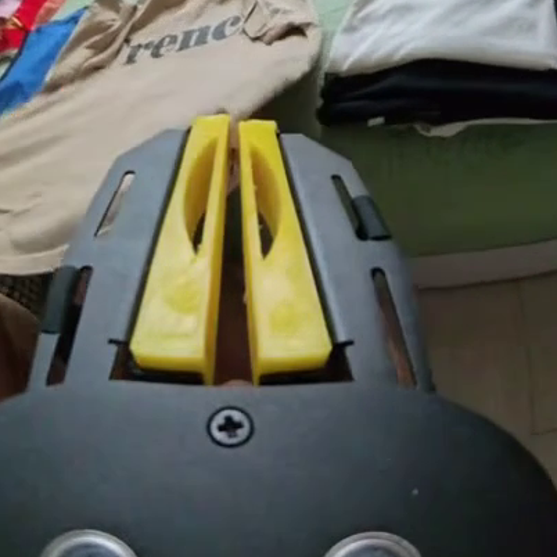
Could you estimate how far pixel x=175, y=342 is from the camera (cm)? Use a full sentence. Pixel x=175, y=342 has a depth from the camera of 6.9 centimeters.
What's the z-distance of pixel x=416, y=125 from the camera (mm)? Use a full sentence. In this image, the depth of pixel x=416, y=125 is roughly 348 millimeters.
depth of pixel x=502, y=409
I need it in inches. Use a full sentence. Measured from the camera, pixel x=502, y=409 is 26.8 inches away.
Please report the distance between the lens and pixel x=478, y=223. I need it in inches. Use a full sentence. Pixel x=478, y=223 has a depth from the camera of 14.5 inches.
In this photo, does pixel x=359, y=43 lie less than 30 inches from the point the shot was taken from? Yes
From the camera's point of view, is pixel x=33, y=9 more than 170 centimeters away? No
